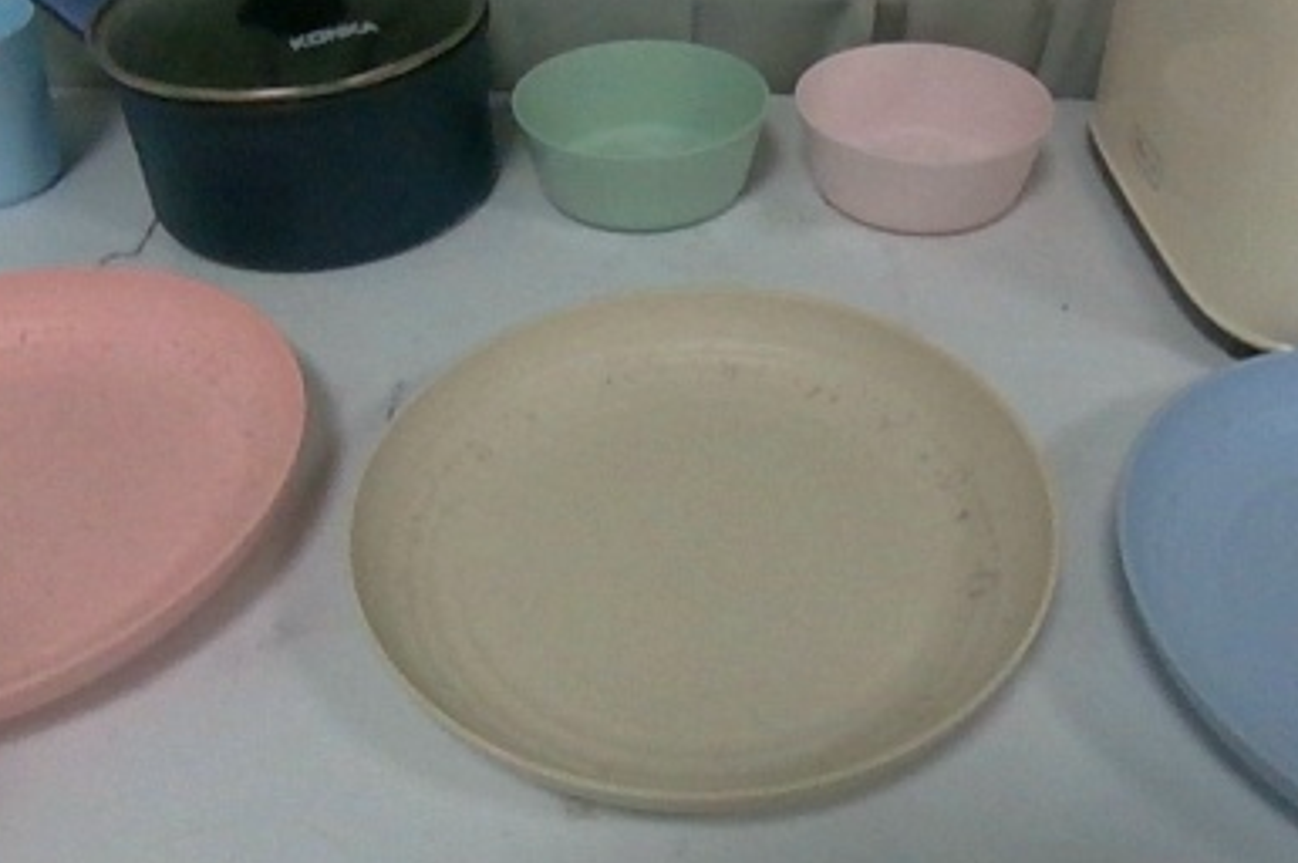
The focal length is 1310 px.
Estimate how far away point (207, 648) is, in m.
0.401
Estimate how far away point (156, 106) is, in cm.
55.4
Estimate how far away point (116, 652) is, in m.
0.381
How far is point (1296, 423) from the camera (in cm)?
48.7
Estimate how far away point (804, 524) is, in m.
0.452
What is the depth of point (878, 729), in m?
0.372
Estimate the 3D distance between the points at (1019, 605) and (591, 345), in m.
0.189
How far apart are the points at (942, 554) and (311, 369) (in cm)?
23.4
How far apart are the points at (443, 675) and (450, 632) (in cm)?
2.2
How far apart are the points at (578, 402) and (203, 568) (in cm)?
14.6
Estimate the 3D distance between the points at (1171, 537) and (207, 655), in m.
0.309
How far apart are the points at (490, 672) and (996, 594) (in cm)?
15.7
